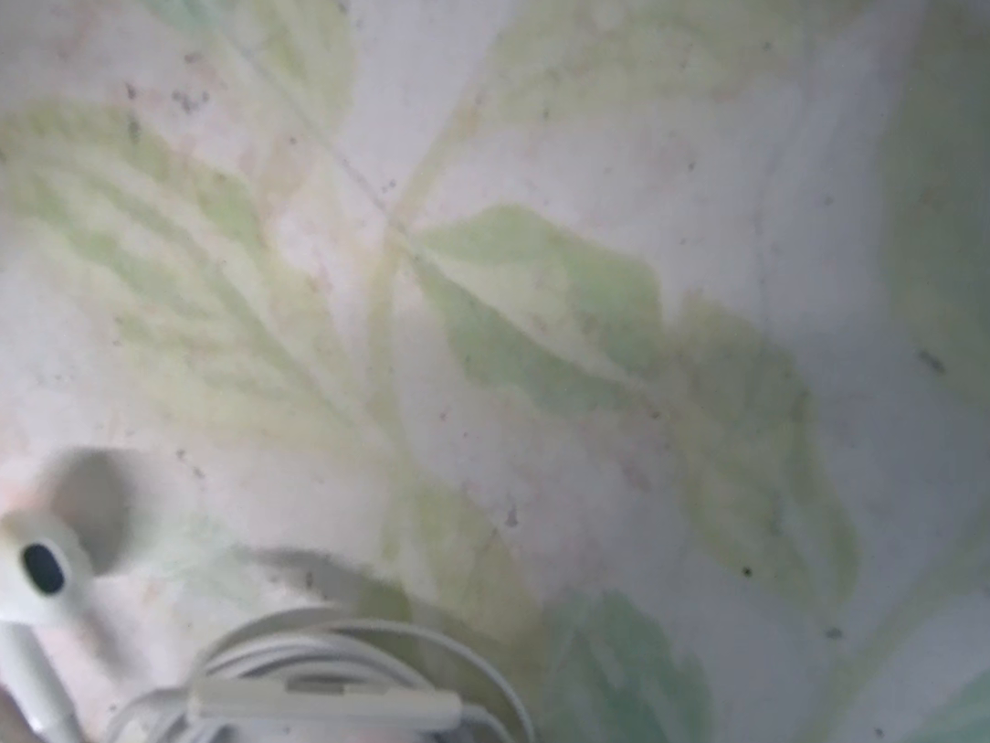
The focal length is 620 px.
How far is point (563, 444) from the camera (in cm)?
8.6
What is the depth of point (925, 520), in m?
0.086
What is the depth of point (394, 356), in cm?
8.4
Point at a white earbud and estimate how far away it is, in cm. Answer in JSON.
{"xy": [26, 582], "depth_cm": 8.6}
